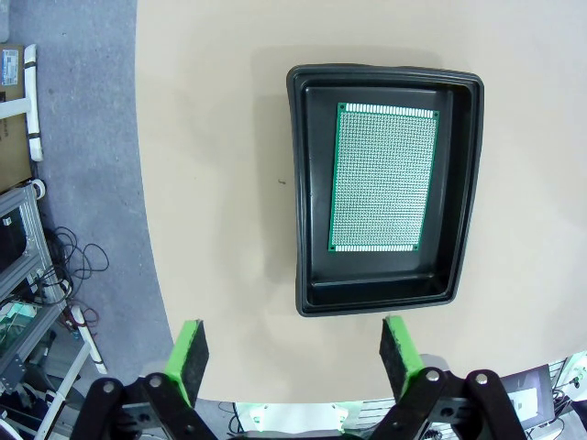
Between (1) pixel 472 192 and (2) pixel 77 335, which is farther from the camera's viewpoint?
(2) pixel 77 335

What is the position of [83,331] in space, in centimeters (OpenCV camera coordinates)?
(-109.6, 56.2, 142.3)

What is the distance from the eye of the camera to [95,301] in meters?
1.362

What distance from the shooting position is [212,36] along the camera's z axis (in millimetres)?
202

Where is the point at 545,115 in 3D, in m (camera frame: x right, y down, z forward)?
(0.227, -0.098, 0.225)

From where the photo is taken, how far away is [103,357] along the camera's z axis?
5.025ft

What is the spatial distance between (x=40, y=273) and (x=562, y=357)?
164.2 cm

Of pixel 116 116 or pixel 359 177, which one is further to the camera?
pixel 116 116

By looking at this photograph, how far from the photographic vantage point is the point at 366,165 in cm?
24.2

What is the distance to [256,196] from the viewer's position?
25.3 cm

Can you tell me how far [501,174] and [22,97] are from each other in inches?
57.38

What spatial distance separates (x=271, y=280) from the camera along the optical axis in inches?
11.23

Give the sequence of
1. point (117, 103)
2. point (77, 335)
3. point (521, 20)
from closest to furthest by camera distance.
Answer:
point (521, 20), point (117, 103), point (77, 335)

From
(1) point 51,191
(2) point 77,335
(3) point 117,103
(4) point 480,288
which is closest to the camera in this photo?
(4) point 480,288

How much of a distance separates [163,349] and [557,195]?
1.670 m

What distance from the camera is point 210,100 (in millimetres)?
221

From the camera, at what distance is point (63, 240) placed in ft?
4.024

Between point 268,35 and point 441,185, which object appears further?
point 441,185

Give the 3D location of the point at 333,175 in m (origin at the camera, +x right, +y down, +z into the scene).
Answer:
(0.030, -0.036, 0.245)

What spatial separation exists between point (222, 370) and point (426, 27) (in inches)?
14.92

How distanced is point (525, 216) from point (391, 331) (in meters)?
0.243

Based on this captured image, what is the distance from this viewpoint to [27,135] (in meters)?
0.971

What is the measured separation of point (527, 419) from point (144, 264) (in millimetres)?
1404
